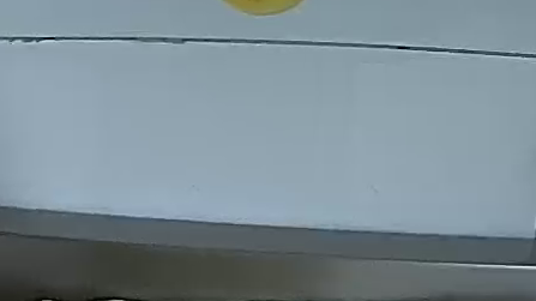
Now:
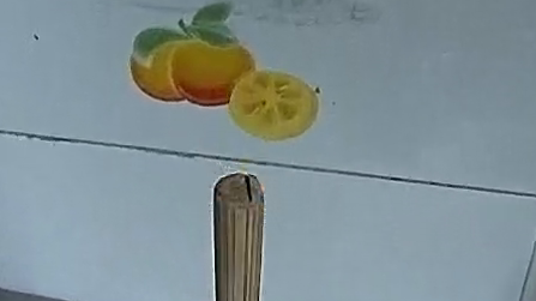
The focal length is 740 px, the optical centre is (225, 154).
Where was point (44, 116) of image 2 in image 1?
[24, 16]
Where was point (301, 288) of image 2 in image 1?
[314, 176]
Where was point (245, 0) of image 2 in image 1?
out of view
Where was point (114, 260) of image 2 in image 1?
[112, 163]
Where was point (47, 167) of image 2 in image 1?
[32, 70]
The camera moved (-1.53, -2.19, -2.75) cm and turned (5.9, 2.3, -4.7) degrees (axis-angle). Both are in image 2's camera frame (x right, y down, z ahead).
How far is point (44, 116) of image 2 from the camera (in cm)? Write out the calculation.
Match in image 1: (24, 16)
Lens distortion: too large to triangulate
Depth by eye ≈ 40.6 cm
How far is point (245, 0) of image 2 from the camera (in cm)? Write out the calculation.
Match in image 1: out of view, so can't triangulate
Depth by eye ≈ 36.5 cm
